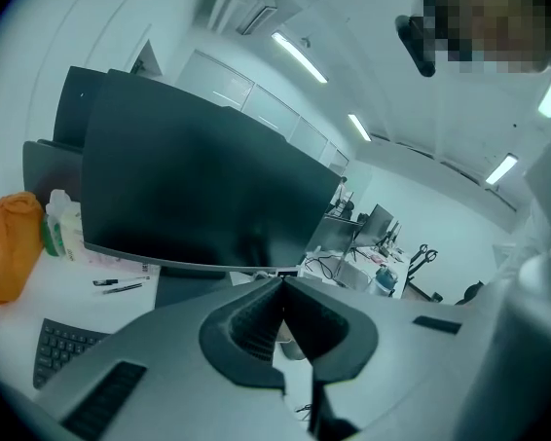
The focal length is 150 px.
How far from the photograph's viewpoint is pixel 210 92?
1.767 m

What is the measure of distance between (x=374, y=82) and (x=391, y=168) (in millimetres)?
2632

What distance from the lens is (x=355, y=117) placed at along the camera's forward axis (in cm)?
246.3

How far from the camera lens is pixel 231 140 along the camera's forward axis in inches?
8.66

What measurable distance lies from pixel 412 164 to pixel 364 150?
159.3 cm

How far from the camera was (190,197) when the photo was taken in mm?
233

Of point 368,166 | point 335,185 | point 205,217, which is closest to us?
point 205,217

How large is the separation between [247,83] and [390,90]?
2.832 meters

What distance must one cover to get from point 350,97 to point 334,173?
4.249 metres

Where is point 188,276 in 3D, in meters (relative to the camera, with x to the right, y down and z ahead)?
(-0.250, 0.166, 0.384)

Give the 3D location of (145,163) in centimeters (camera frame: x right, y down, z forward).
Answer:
(-20.2, -8.4, 17.6)

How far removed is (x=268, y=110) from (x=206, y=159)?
9.596 ft

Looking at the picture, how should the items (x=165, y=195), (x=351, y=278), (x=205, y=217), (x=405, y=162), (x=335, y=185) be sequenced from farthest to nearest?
(x=405, y=162), (x=351, y=278), (x=335, y=185), (x=205, y=217), (x=165, y=195)

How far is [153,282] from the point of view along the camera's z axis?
1.030 ft

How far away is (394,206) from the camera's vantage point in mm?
3520

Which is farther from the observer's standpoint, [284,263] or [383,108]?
[383,108]

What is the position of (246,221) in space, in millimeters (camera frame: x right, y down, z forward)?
(-60, 2, 306)

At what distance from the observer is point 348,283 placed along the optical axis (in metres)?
0.729

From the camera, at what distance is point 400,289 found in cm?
90.2

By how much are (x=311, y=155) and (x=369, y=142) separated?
2.503 m

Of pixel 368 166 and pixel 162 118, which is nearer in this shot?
pixel 162 118

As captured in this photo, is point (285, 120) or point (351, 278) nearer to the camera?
point (351, 278)

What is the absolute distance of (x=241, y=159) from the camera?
9.51 inches
